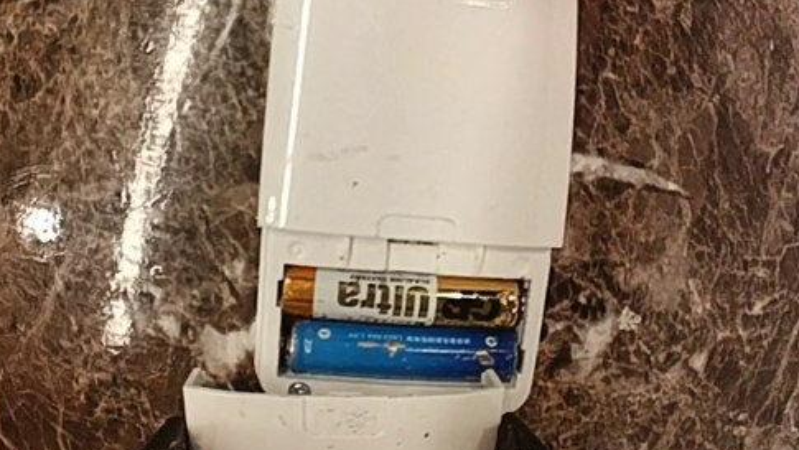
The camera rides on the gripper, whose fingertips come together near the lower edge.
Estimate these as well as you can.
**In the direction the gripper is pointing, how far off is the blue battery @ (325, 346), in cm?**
1.1 cm

